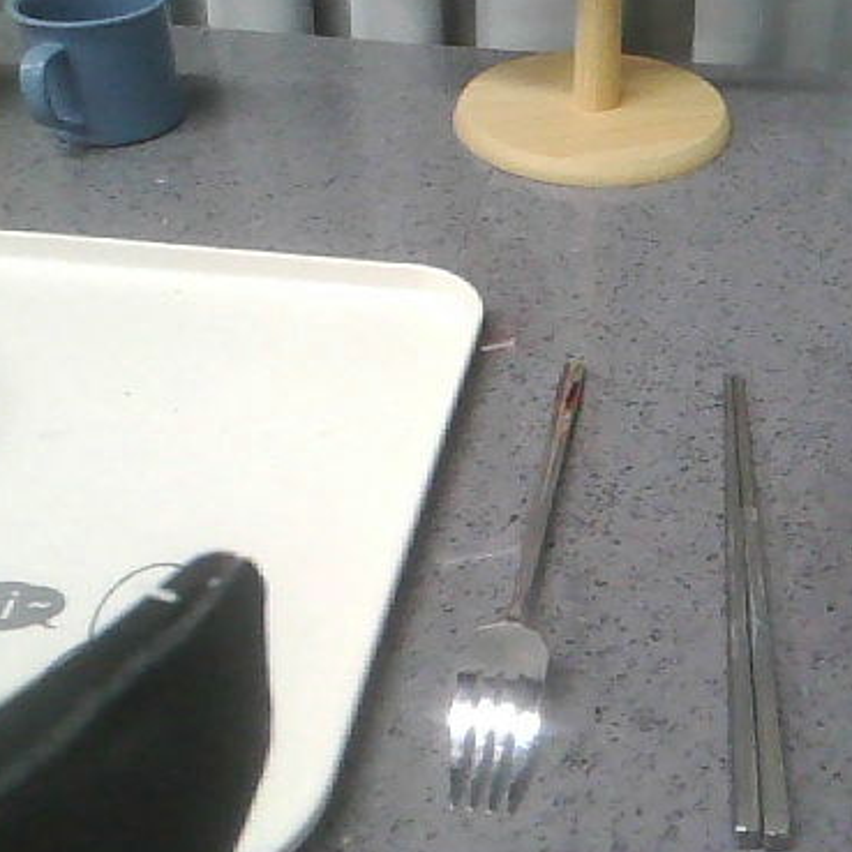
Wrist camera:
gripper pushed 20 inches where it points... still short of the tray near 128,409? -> no
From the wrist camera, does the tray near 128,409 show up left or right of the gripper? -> left
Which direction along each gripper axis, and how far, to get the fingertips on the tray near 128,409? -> left: 6.7 inches, down: 4.1 inches and forward: 10.6 inches
